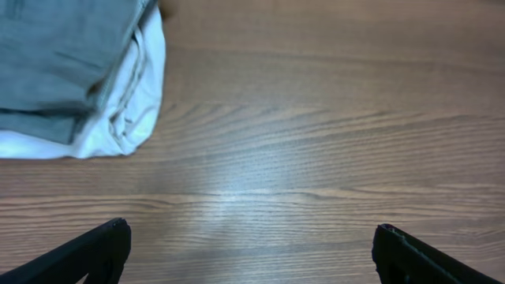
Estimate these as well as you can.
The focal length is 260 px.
left/right distance from the fingertips to the grey garment at (x=65, y=36)
A) 184 millimeters left
B) 184 millimeters right
Answer: A
Is the cream garment at (x=118, y=128) within a radius of 100 millimeters around the gripper fingertips?
A) Yes
B) No
Answer: B
What is the forward (approach-axis) distance from the jaw tips to the grey garment at (x=65, y=36)?
A) 198 millimeters
B) 138 millimeters
Answer: A
